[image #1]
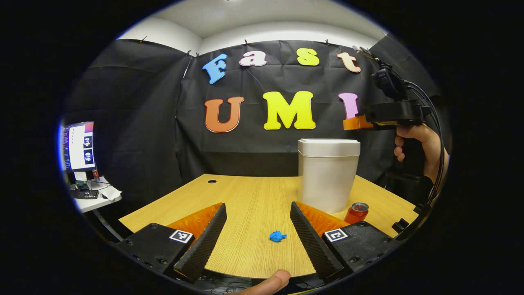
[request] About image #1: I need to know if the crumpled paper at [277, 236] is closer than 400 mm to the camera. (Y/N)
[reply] Y
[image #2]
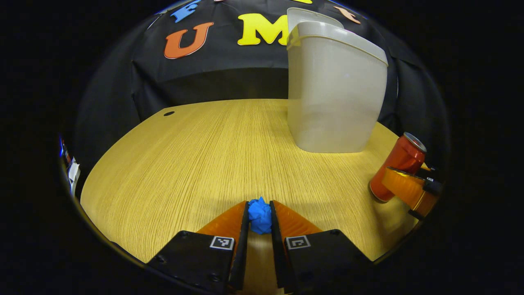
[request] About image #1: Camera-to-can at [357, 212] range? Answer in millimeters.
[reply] Somewhere near 214 mm.
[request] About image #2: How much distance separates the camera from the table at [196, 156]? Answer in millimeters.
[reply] About 219 mm.
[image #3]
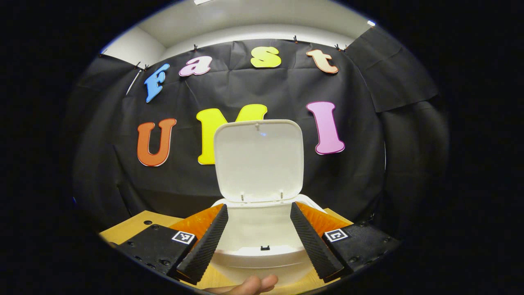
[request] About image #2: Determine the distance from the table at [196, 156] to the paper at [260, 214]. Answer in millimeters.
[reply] Just about 169 mm.
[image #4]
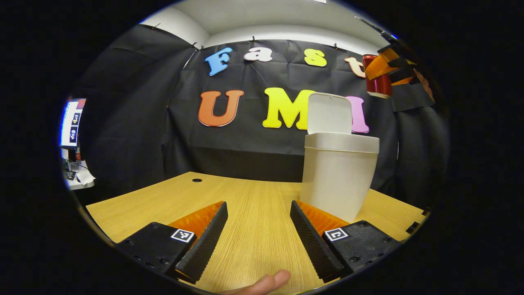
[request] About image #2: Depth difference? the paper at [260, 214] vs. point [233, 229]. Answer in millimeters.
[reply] Estimated 29 mm.
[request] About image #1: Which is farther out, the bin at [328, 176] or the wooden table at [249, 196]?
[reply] The wooden table is the more distant one.
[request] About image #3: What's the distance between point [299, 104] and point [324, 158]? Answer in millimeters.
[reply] My estimate is 332 mm.
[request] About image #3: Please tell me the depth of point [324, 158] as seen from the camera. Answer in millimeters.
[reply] Looks like 575 mm.
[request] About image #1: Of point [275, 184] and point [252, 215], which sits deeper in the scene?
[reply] The farther one is point [275, 184].
